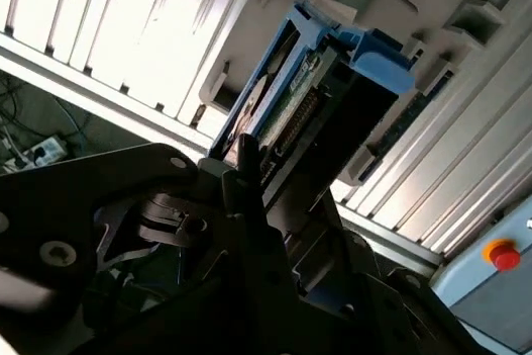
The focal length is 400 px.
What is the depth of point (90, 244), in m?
0.07
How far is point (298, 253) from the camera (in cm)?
13.1
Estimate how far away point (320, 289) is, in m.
0.12
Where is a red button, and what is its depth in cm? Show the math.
Pixel: (504, 256)
Edges: (494, 264), (516, 249)
Span in the image = sqrt((516 - 494)^2 + (264 - 249)^2) = 27 px
True span ≈ 3.0 cm
Depth = focal length * true span / span in the image = 400 * 3.0 / 27 = 44.4 cm
